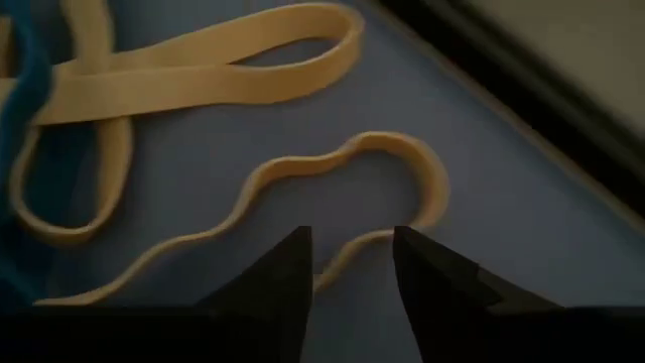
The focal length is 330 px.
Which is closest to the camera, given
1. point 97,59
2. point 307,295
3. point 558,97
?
point 307,295

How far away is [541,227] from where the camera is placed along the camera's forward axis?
0.140 meters

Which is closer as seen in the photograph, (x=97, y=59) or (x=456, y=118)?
(x=97, y=59)

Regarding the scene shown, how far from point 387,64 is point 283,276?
0.120m

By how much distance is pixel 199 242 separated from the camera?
0.122 meters

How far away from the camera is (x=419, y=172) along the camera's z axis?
0.452 feet

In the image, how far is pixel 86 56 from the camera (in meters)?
0.117

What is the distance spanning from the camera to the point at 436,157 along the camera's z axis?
14.3 cm

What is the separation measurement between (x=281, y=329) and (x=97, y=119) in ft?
0.352

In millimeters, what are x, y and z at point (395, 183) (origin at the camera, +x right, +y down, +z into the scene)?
(29, 0, 138)

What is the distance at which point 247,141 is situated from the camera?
0.444 ft

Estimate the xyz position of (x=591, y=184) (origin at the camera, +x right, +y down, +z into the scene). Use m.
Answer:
(0.122, 0.000, 0.148)

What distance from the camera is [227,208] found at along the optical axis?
12.7 centimetres

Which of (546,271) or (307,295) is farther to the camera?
(546,271)

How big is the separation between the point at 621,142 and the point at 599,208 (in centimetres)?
3.0

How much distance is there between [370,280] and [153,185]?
9.1cm

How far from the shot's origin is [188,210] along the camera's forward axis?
125mm
